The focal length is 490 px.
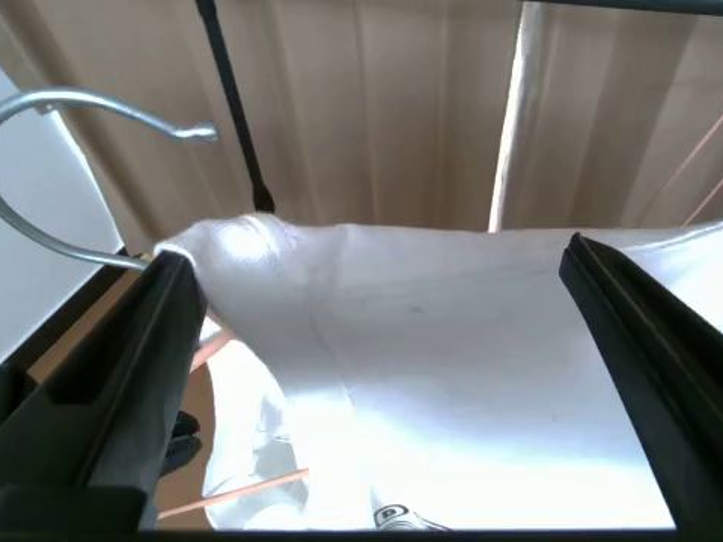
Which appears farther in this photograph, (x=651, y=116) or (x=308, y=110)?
(x=308, y=110)

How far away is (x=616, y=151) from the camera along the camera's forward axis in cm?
73.1

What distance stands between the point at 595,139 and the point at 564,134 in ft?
0.158

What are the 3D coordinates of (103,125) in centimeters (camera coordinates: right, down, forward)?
(-76.9, -43.3, 142.4)

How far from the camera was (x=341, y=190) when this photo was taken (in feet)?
3.578

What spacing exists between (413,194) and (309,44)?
34.9 centimetres

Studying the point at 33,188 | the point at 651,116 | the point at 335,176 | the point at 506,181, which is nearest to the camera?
the point at 651,116

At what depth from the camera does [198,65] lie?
3.374ft

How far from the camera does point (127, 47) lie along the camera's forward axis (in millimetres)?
1107

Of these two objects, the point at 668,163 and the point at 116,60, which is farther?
the point at 116,60

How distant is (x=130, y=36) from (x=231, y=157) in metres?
0.339

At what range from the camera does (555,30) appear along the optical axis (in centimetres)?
64.3

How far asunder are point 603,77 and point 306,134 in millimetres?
563

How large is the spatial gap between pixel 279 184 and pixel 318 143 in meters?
0.208

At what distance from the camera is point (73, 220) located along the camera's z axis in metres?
1.688

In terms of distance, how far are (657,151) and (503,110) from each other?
0.743 ft

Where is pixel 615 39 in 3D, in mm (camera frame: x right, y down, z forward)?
(338, -308, 644)

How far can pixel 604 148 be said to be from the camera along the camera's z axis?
74.9 cm

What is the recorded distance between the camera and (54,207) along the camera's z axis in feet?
5.274

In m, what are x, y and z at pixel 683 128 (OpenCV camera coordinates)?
(0.437, -0.194, 0.657)

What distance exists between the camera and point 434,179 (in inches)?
37.55

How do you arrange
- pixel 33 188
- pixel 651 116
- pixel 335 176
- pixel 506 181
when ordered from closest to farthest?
pixel 651 116 → pixel 506 181 → pixel 335 176 → pixel 33 188

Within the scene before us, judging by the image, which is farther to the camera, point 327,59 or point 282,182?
point 282,182
